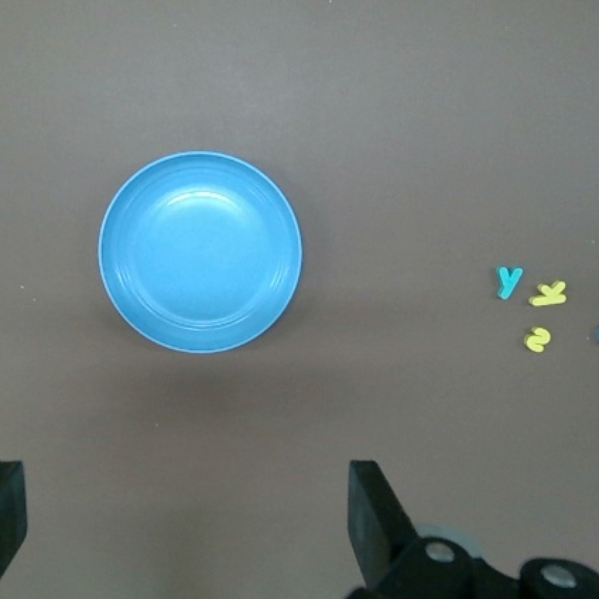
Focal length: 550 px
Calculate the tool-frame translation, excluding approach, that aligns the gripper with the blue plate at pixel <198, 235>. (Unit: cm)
1.5 to the left, 5.9 up
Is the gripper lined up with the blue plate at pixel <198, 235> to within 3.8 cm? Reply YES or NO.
NO.
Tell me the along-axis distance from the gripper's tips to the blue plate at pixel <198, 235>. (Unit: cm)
38.9
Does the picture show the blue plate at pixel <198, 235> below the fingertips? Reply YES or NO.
NO.
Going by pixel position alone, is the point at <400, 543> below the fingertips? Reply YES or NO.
YES.
